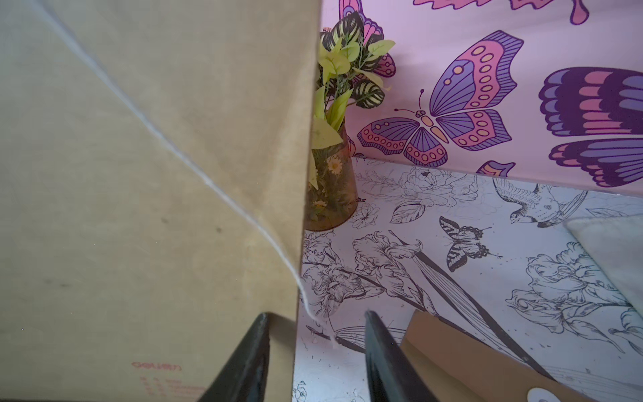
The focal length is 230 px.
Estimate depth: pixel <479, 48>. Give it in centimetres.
Somewhere near 34.1 cm.
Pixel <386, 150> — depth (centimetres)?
The depth is 55.4 cm.
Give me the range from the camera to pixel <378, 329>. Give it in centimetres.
I'd estimate 8.1 cm.
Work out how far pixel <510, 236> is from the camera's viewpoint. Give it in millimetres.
About 317 mm from the camera.
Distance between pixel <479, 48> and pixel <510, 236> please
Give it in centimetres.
The distance is about 26.3 cm.
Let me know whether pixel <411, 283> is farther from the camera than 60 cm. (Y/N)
N
